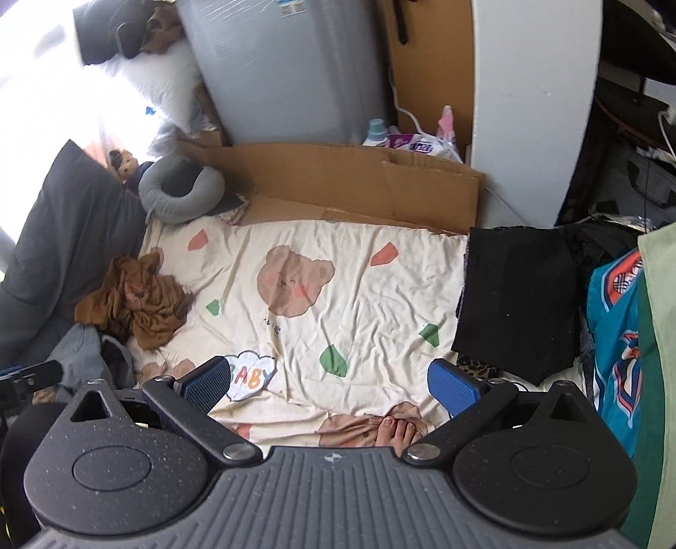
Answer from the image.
1. Tell me the distance from the viewpoint to the cream bear-print sheet @ (380, 295).
71.6 cm
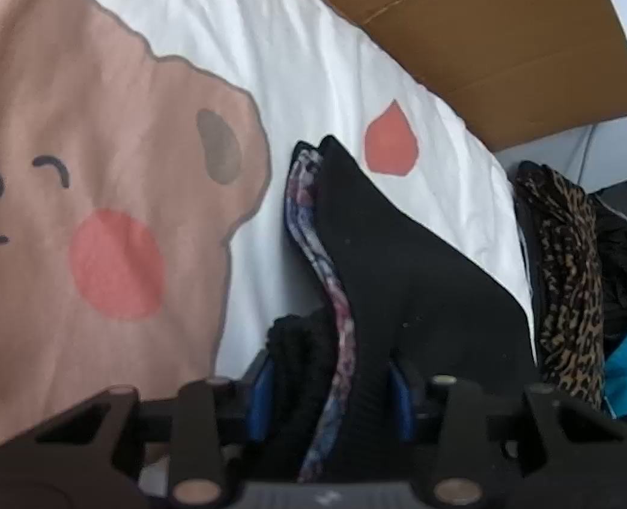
2. Tell me the distance from the viewpoint to the sheet @ (224, 2).
22.8 cm
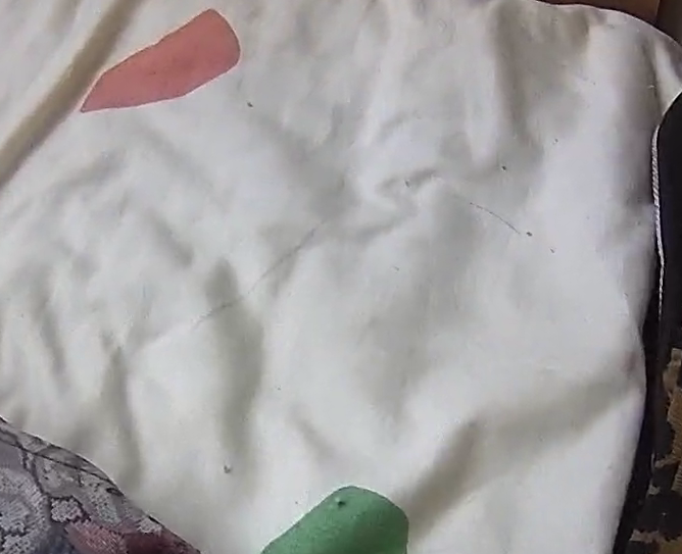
3. Tell me the distance from the viewpoint to point (678, 408).
18.1 cm
